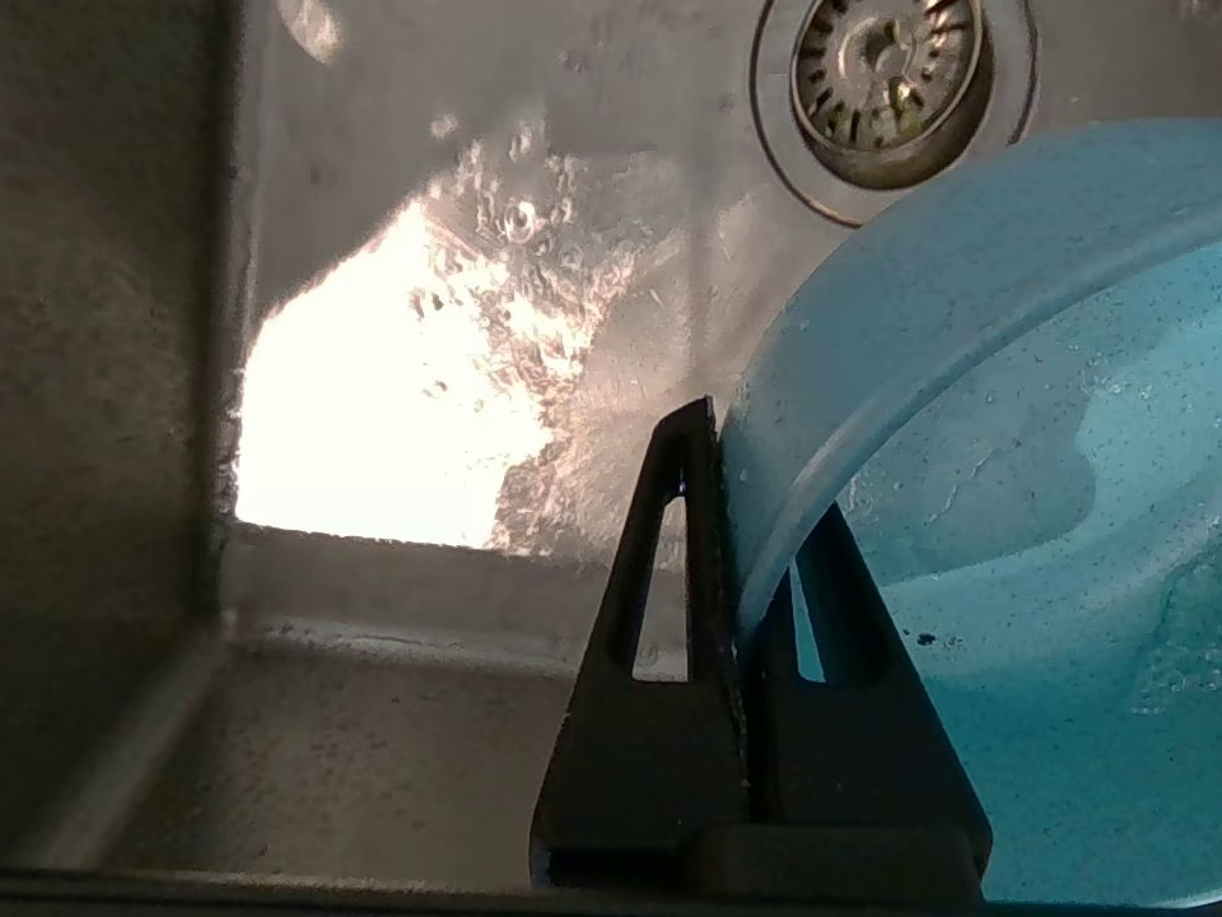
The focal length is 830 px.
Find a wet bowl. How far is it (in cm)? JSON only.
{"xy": [1157, 508], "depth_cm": 17.5}
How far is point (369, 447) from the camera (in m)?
0.327
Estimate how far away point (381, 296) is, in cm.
31.1
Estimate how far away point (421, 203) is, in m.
0.303
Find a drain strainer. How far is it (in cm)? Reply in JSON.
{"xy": [885, 69], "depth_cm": 31.3}
